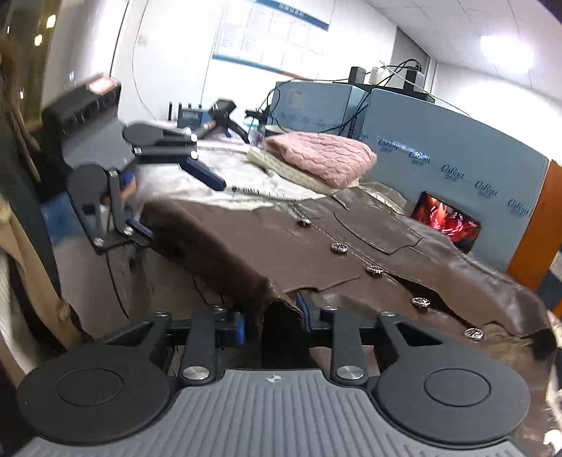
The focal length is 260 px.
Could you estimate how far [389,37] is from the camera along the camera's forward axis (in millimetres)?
2448

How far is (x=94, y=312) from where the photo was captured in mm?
818

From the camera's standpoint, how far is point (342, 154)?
0.496 meters

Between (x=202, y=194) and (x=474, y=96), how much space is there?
4389 mm

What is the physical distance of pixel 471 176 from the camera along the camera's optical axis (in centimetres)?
41.7

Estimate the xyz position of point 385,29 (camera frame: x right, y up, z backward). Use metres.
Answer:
(1.460, 2.632, -2.361)

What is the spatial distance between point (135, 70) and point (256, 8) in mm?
1210

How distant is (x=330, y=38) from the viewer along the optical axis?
217.5 cm

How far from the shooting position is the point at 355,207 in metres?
0.420

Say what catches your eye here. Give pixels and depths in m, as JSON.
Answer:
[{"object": "jacket", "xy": [351, 225], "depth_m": 0.358}, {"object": "blue foam board", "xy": [438, 148], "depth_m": 0.462}]

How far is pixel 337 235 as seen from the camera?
1.062ft

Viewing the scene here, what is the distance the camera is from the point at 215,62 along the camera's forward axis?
6.074 ft

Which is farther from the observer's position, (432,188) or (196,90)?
(196,90)

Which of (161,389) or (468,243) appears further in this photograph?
(468,243)

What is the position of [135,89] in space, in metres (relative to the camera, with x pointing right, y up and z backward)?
(-1.089, 1.157, -1.653)

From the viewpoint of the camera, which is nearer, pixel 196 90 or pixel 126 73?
pixel 126 73

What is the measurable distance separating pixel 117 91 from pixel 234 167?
12.71 inches

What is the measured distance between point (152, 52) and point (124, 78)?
304 mm
